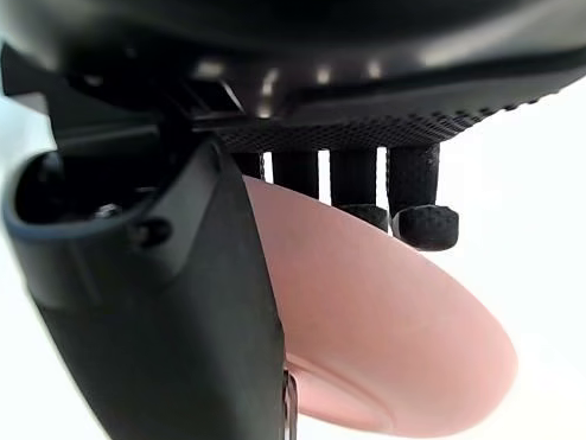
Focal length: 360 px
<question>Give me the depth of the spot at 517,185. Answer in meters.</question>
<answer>approximately 0.363 meters</answer>
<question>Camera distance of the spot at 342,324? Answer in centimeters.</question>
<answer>approximately 7.9 centimeters</answer>
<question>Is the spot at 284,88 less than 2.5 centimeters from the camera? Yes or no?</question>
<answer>no</answer>
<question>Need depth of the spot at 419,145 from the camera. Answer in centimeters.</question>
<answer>approximately 9.8 centimeters</answer>
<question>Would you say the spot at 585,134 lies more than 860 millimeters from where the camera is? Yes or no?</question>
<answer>no</answer>
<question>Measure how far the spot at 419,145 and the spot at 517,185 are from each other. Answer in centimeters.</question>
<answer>approximately 33.3 centimeters</answer>
